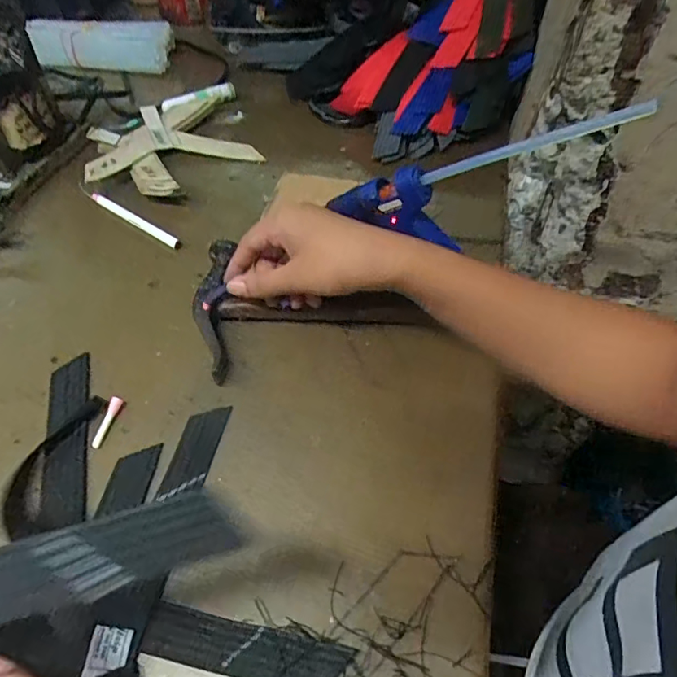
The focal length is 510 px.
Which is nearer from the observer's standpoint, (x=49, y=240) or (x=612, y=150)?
(x=612, y=150)

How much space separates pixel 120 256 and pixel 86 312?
67 mm

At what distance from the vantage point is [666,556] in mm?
228

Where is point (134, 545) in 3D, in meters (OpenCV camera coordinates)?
(-0.119, 0.121, 0.296)

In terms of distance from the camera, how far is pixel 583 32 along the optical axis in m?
0.341

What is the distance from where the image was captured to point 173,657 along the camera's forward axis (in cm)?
27.0

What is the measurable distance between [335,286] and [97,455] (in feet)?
0.634

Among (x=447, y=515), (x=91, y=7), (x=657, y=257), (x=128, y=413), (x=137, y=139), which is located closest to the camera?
(x=447, y=515)

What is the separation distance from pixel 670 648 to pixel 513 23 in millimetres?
758

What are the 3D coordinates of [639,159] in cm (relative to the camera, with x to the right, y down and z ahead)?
(22.6, -13.4, 38.1)

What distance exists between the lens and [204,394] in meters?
0.368

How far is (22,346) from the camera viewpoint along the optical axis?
392 millimetres

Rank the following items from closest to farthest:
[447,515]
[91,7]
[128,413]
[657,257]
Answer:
[447,515]
[128,413]
[657,257]
[91,7]

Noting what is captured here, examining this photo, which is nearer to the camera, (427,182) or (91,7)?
(427,182)

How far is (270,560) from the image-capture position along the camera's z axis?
11.79 inches

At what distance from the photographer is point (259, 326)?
15.86 inches

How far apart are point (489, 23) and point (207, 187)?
47.3 centimetres

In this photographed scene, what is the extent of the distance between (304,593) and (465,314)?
194 millimetres

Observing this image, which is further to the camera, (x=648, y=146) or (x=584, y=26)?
(x=648, y=146)

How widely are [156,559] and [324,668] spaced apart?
0.364ft

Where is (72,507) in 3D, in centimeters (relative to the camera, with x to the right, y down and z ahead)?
(-16.2, 10.3, 30.9)

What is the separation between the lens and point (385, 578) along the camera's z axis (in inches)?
11.60

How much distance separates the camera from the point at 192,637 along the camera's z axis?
0.275m
